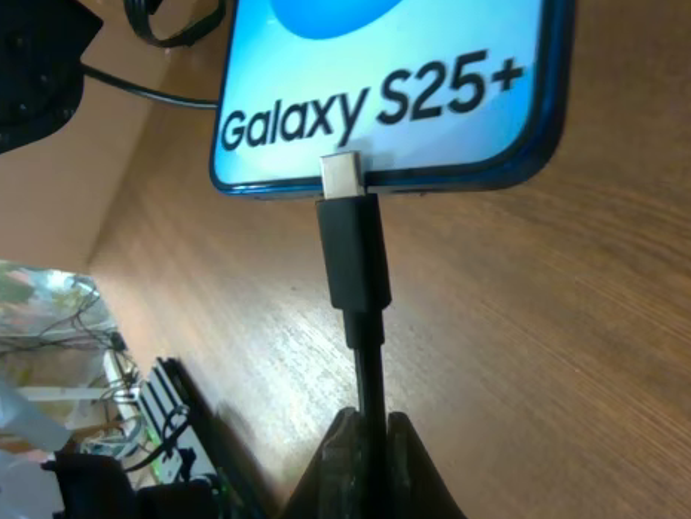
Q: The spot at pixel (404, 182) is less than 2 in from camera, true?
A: No
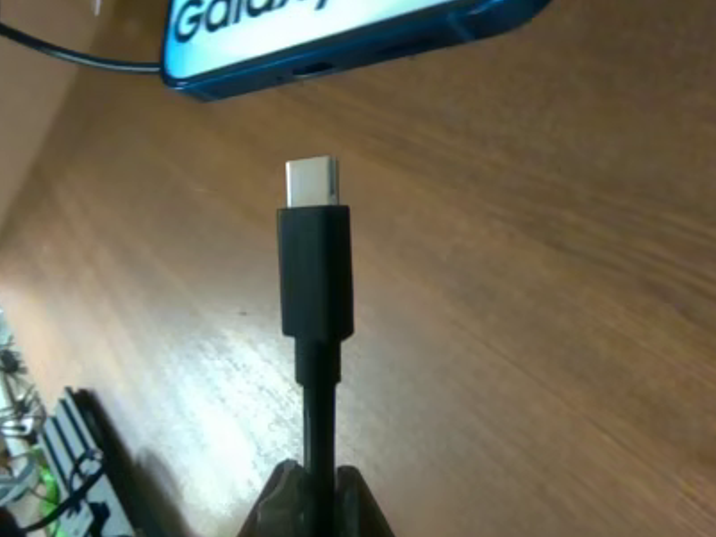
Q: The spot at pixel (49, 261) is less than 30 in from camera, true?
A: Yes
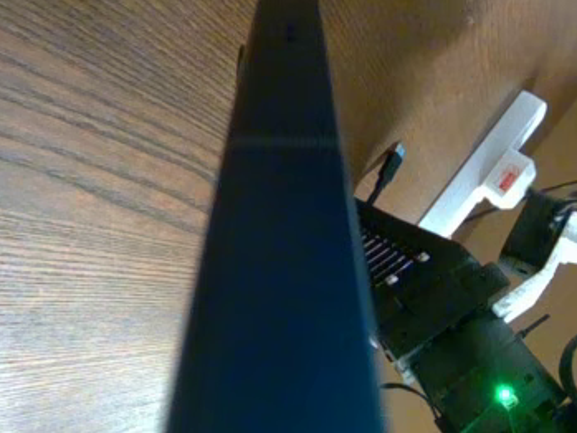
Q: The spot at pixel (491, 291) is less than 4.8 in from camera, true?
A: No
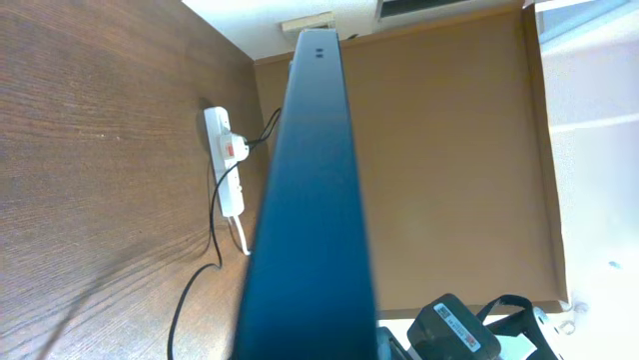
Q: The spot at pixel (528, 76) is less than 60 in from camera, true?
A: Yes
